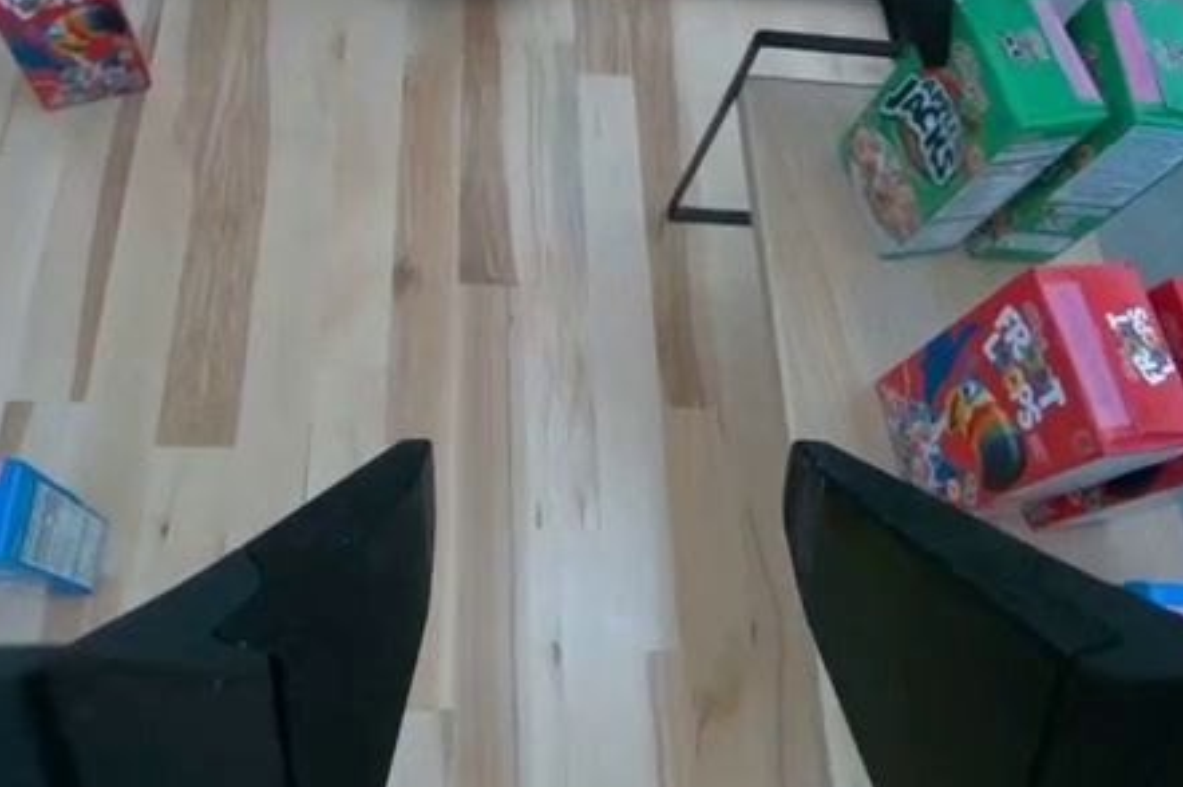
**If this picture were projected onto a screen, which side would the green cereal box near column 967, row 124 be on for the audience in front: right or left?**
Right.

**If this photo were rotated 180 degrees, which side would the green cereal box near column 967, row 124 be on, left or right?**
Left.

